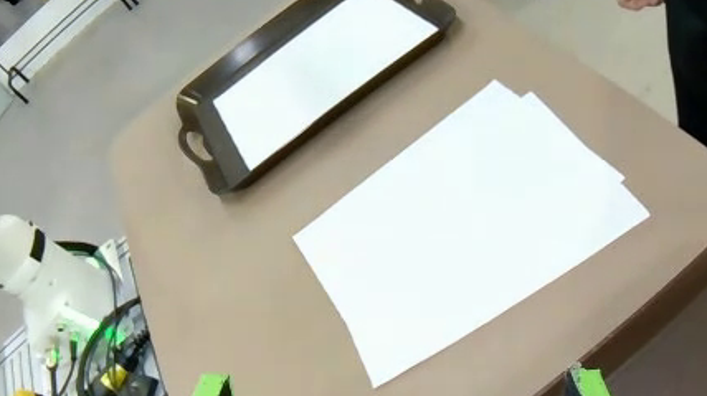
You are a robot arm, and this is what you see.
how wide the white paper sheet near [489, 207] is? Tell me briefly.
The white paper sheet near [489, 207] is roughly 29.2 centimeters across.
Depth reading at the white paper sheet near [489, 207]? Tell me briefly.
The camera is separated from the white paper sheet near [489, 207] by 58.6 centimeters.
